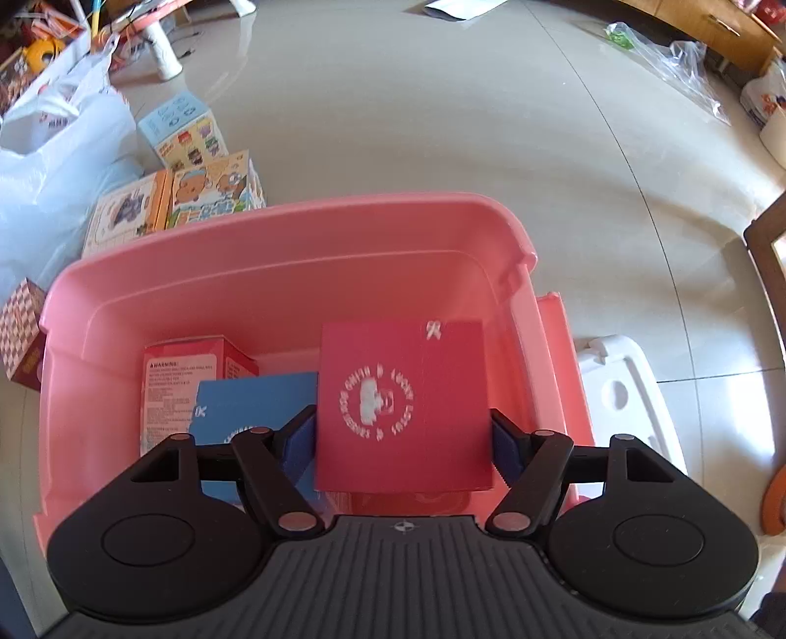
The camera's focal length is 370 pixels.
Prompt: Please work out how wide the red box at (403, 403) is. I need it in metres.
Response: Around 0.061 metres across.

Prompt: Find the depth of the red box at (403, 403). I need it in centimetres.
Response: Estimated at 12.6 centimetres.

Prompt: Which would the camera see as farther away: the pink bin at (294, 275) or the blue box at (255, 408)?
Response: My answer is the pink bin.

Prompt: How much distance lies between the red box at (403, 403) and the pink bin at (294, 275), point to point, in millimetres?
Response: Best guess: 107 millimetres.

